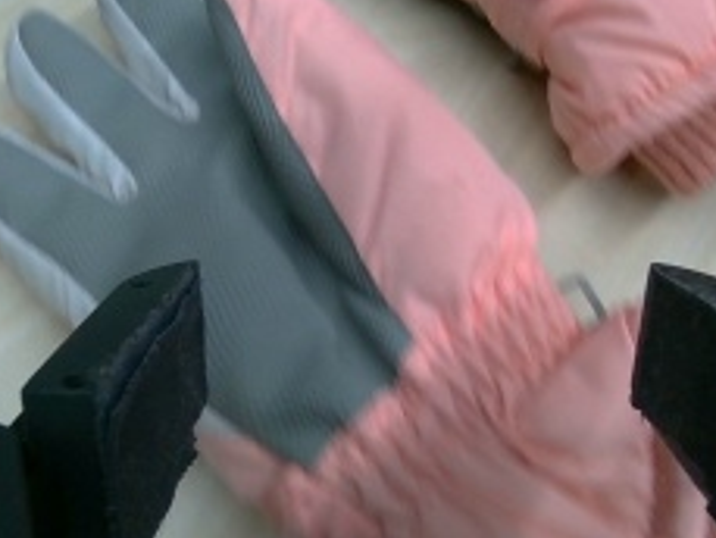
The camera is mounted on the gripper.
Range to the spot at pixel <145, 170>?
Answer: 16.4 cm
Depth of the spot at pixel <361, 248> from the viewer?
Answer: 14.2 cm
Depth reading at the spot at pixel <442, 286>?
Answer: 13.6 cm
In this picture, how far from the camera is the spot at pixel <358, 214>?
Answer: 14.3 cm
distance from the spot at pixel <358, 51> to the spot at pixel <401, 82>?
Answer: 1.3 cm
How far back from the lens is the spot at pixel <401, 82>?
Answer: 15.2 cm
